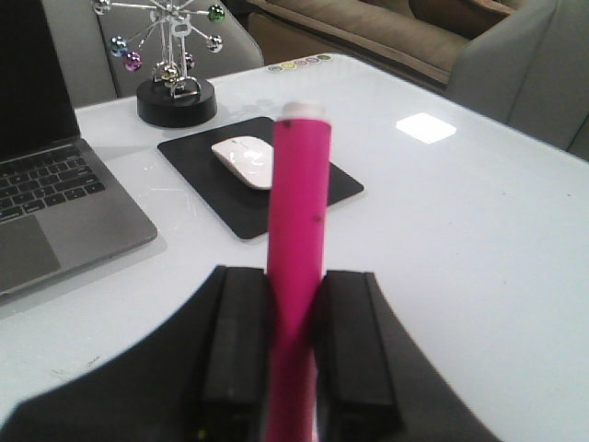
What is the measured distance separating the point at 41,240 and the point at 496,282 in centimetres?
40.3

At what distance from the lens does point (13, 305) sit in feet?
1.159

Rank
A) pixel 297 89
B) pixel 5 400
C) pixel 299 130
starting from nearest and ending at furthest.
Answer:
1. pixel 299 130
2. pixel 5 400
3. pixel 297 89

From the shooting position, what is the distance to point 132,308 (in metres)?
0.359

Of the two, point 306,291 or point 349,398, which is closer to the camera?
point 349,398

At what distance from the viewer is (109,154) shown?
533 millimetres

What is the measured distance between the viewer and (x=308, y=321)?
4.35 inches

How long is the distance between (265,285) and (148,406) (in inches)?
1.80

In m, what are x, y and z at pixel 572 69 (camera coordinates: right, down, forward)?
(0.494, -0.233, 0.810)

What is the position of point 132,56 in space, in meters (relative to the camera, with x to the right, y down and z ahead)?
(-0.200, -0.176, 0.556)

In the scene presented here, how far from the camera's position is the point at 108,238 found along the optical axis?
0.407 metres

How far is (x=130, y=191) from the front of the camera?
0.478 metres

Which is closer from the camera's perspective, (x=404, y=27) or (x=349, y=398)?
(x=349, y=398)

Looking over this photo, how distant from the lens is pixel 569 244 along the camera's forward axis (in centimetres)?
45.5

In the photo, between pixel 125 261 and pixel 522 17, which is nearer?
pixel 125 261

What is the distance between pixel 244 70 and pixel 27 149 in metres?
0.399

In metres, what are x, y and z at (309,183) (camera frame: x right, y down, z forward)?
(0.003, -0.004, 0.106)

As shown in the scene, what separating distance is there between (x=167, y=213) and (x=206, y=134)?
0.157m

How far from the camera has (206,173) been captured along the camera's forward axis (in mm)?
508

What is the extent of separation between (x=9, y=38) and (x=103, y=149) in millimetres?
144

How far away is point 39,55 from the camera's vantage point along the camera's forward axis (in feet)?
1.574

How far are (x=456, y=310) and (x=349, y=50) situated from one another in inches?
41.77

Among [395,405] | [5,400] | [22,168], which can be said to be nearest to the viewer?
[395,405]
